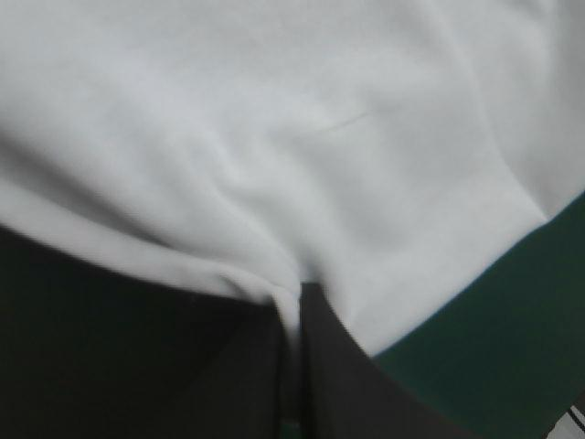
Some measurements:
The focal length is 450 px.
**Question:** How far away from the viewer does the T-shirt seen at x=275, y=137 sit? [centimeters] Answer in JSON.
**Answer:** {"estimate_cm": 11.4}

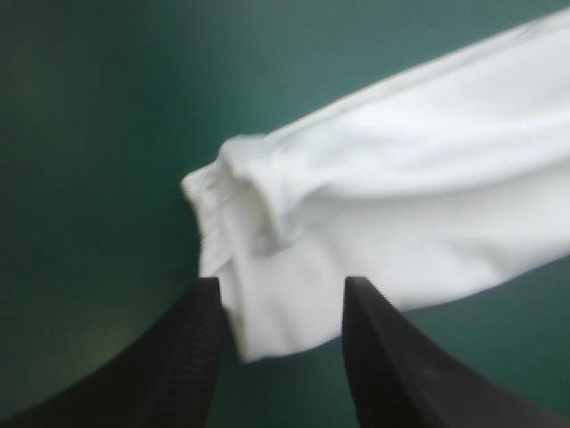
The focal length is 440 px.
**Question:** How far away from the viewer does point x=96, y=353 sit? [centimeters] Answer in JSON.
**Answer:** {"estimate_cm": 25.7}

